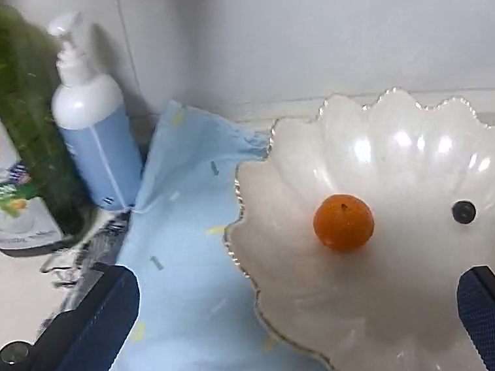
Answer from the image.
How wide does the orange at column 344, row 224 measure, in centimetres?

4.6 cm

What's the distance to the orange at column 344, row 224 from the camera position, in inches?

11.7 in

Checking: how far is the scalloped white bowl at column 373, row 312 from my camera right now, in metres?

0.272 m

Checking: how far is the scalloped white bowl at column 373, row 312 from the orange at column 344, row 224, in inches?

2.8 in

